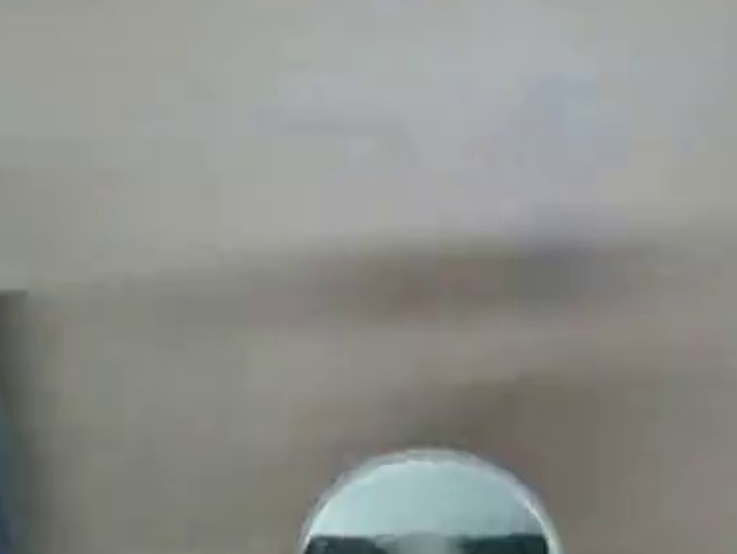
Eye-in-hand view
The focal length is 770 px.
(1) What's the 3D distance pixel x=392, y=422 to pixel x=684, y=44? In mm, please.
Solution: 183
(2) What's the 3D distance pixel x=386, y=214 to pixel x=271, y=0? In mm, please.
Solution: 87
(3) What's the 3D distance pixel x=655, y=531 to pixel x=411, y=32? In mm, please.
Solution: 221
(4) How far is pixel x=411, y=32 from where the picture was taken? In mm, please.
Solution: 289
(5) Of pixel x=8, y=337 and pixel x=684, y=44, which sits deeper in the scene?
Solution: pixel x=8, y=337
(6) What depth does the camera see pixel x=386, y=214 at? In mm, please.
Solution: 298
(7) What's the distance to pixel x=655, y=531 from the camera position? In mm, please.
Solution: 299
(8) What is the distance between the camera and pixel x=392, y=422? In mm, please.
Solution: 307
